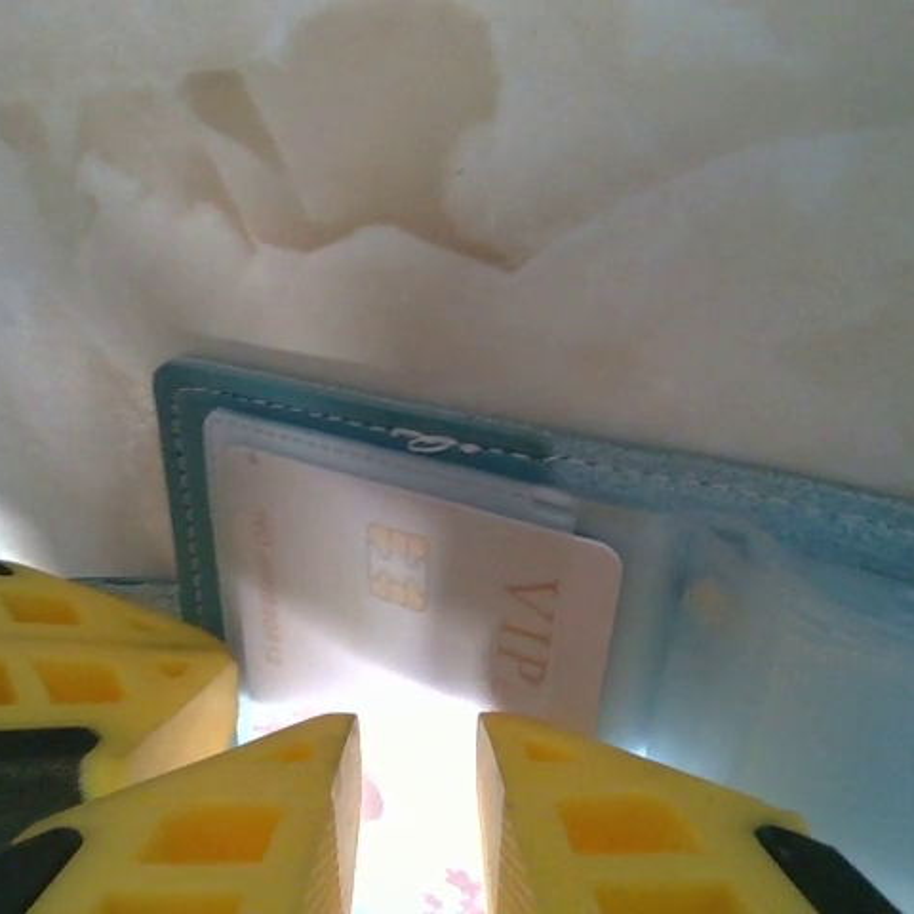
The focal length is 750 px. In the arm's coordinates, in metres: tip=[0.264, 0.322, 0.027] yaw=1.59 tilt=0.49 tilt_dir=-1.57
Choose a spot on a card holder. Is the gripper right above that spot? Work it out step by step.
Card holder: at (815, 655)
Going straight down, the gripper lands at: (450, 704)
Error right in the picture ≈ 0.040 m
Error up in the picture ≈ 0.019 m
Picture right, in the arm's axes = (cos(yaw), sin(yaw)) = (cos(1.59), sin(1.59)) = (-0.019, 1.000)
Picture up, in the arm's axes = (-sin(yaw), cos(yaw)) = (-1.000, -0.019)
Move = error right × picture right + error up × picture up = 0.040 × (-0.019, 1.000) + 0.019 × (-1.000, -0.019) = (-0.020, 0.040) m
New position = tip + move = (0.264, 0.322) + (-0.020, 0.040) = (0.244, 0.362) m
Distance to move = √((-0.020)² + 0.040²) = 0.045 m
Lined up (within 0.02 m)? 0.045 ≥ 0.02, so no
